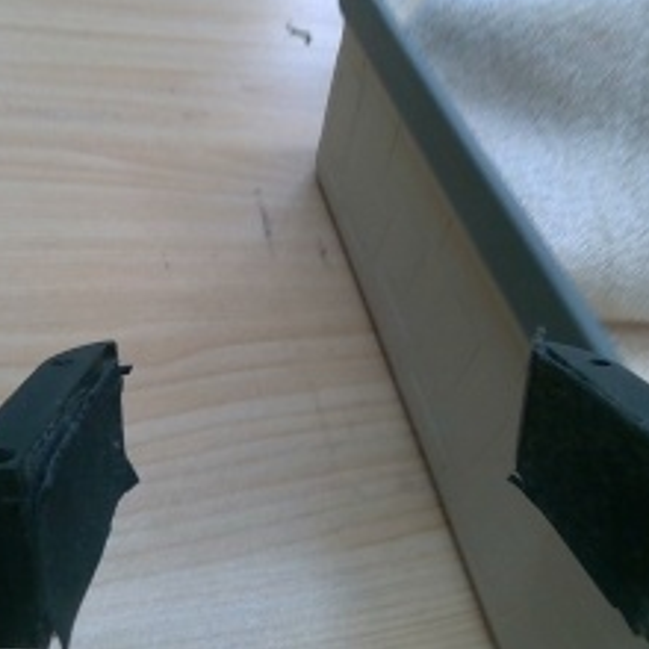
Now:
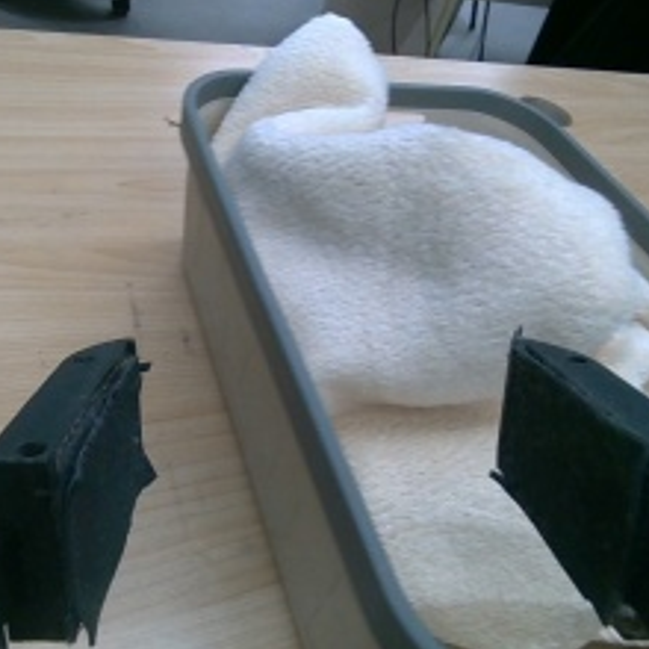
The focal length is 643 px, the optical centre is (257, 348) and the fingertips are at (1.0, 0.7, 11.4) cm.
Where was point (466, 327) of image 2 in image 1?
out of view
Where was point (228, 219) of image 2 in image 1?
[421, 83]
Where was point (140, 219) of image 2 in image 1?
[267, 125]
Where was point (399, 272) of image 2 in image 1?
[646, 147]
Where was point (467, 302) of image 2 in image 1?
out of view
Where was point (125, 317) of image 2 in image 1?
[254, 223]
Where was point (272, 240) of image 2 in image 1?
[469, 114]
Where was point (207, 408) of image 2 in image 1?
[352, 327]
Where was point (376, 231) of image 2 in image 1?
[616, 96]
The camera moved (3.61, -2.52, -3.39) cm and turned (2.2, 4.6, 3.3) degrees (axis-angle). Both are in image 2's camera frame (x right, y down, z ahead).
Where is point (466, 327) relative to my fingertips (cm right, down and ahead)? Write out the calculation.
In image 1: out of view, so can't triangulate
Estimated depth ≈ 18.6 cm
Right of the camera = (x − centre x) × depth ÷ focal length = (466 − 257) × 18.6 ÷ 643 = 6.0 cm
Down from the camera = (y − centre y) × depth ÷ focal length = (327 − 348) × 18.6 ÷ 643 = -0.6 cm
Offset = (right, down, depth) − fingertips = (6.0, -0.6, 18.6) − (1.0, 0.7, 11.4) = (5.0, -1.3, 7.2) cm
Between the fingers? no
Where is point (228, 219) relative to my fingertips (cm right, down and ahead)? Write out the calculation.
In image 1: (421, 83)
Lens distortion: small
Corrected for the turn = (421, 83) rotated by (-2.2, -4.6, -3.3) degrees = (351, 108)
Disparity in x = 351 − 228 = 123 px
Pixels from centre = 351 − 257 = 94 px
Depth = (focal length × move right − pixels from centre × move ahead) ÷ disparity = (643 × 3.61 − 94 × (-3.39)) ÷ 123 = (2321.23 − (-318.66)) ÷ 123 = 2639.89 ÷ 123 = 21.5 cm
Right of the camera = (x − centre x) × depth ÷ focal length = (228 − 257) × 21.5 ÷ 643 = -1.0 cm
Down from the camera = (y − centre y) × depth ÷ focal length = (219 − 348) × 21.5 ÷ 643 = -4.3 cm
Offset = (right, down, depth) − fingertips = (-1.0, -4.3, 21.5) − (1.0, 0.7, 11.4) = (-2.0, -5.0, 10.1) cm
Between the fingers? no
